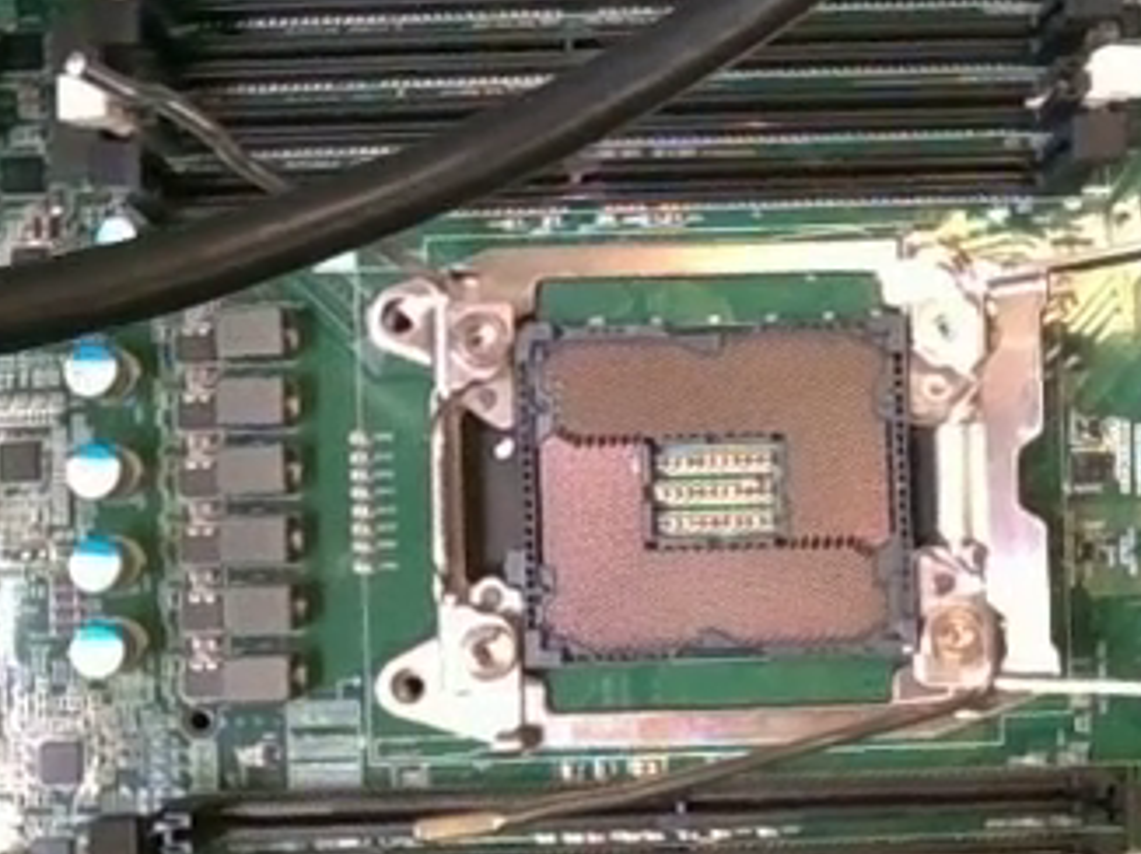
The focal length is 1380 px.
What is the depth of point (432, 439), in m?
0.203
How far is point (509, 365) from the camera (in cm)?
20.9
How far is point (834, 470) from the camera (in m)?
0.209
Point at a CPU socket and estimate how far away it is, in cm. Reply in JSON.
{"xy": [698, 488], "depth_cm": 21.0}
